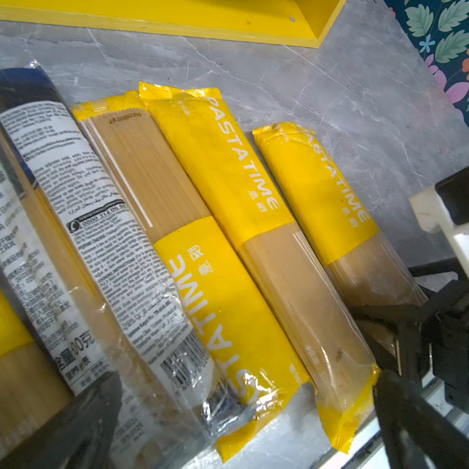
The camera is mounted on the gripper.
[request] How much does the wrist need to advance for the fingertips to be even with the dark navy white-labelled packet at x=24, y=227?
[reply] 3.1 inches
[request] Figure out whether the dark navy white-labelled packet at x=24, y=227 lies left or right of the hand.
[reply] left
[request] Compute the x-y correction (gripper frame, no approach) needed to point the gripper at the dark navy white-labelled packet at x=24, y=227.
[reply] left by 5.1 inches, then up by 0.9 inches
